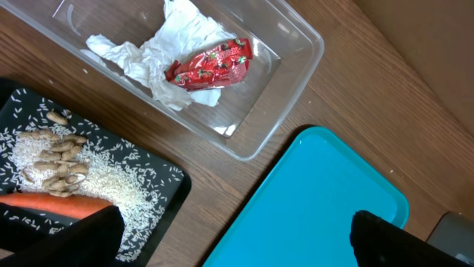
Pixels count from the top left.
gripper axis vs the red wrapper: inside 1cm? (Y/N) N
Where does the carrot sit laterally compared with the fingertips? Looks like 21.7cm left.
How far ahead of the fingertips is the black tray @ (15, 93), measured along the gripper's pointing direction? The black tray: 22.3cm.
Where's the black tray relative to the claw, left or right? I'd say left.
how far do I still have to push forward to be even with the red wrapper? 24.2cm forward.
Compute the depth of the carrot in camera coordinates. The carrot sits about 32.0cm away.
